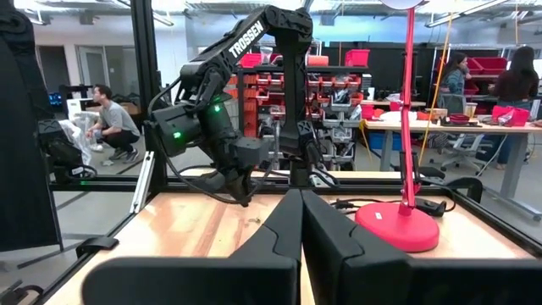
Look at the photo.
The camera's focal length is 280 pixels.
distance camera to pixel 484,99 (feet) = 10.1
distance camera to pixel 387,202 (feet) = 1.9
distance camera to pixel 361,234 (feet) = 0.2
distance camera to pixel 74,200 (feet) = 8.0
